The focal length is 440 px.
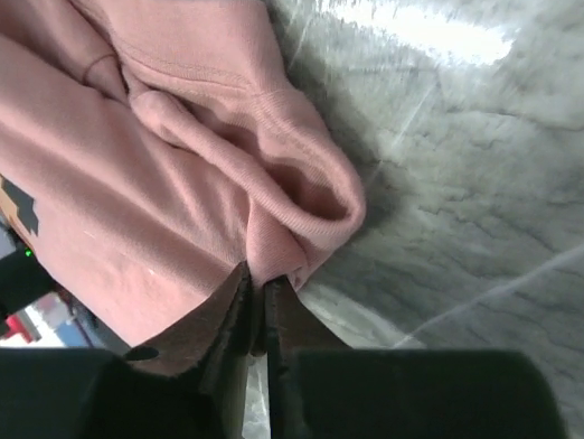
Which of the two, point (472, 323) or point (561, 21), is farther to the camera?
point (472, 323)

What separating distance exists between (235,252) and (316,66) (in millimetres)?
65

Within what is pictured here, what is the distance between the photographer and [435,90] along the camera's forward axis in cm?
9.0

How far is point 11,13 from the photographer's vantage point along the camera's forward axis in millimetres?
171

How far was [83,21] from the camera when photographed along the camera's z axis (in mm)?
157

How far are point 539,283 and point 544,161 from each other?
2.9 cm

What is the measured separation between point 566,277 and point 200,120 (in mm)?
107

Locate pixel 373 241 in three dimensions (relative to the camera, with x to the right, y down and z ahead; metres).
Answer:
(0.023, 0.006, 0.125)

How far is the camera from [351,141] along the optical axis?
11.1 cm

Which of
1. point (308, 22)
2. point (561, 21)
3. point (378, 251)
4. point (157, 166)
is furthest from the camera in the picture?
point (157, 166)

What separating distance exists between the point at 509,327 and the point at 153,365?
85mm

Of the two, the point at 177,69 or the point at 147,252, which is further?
the point at 147,252

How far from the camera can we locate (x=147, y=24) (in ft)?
0.43

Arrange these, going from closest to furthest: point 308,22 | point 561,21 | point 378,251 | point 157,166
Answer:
1. point 561,21
2. point 308,22
3. point 378,251
4. point 157,166

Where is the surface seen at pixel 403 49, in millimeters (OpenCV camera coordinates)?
(23, -35, 90)

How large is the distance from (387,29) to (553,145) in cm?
3.9

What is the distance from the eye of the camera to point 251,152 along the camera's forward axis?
130mm

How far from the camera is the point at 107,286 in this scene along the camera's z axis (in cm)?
20.6

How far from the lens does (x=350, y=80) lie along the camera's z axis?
0.335 ft

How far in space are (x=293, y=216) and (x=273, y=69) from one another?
0.04m

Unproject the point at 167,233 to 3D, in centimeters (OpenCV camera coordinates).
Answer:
(-4.5, 0.5, 15.6)

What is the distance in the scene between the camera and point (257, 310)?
0.426 ft

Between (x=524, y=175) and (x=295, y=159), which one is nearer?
(x=524, y=175)
